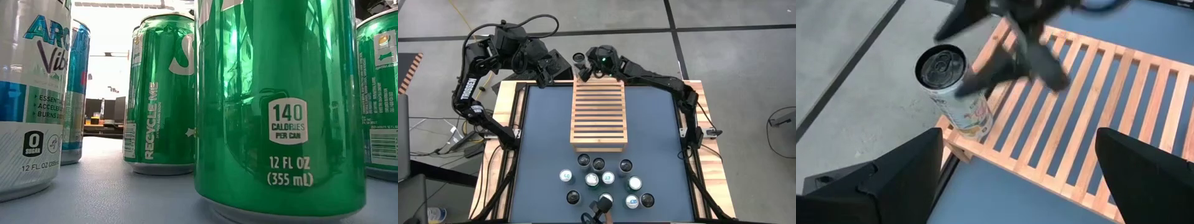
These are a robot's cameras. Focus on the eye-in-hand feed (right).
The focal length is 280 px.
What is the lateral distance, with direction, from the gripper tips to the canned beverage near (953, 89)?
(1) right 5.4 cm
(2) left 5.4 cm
2
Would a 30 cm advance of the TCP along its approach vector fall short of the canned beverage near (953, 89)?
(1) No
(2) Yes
1
